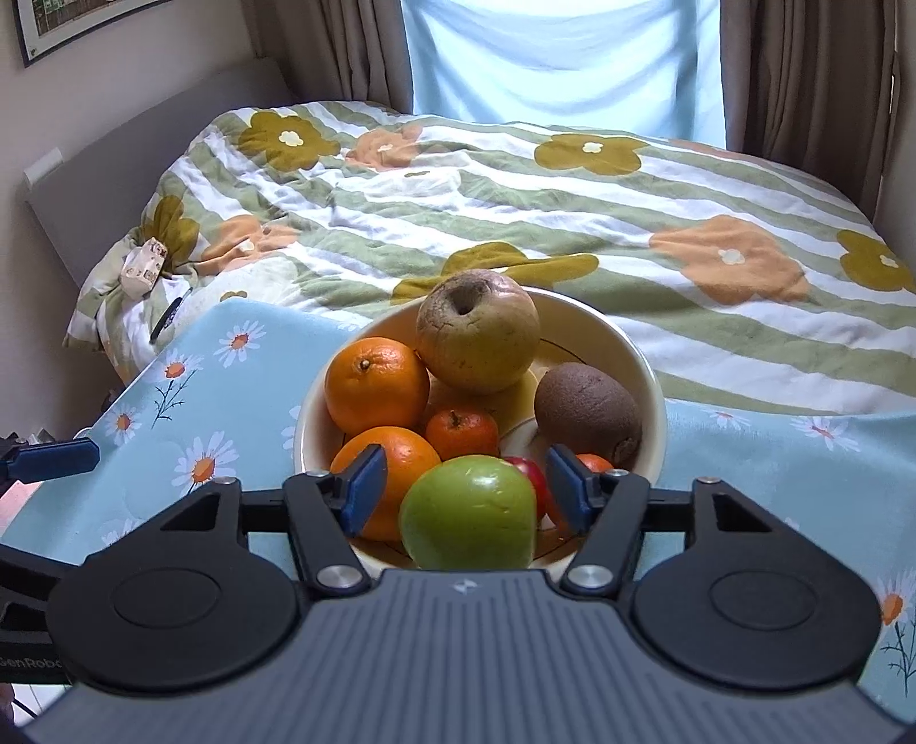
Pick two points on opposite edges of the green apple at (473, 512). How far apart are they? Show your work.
Actual span ≈ 4.8 cm
Edges: (399, 512), (536, 512)
Apparent span = 536 − 399 = 137 px
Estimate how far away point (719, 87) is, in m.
0.948
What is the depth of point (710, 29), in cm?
83.6
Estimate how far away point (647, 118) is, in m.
1.159
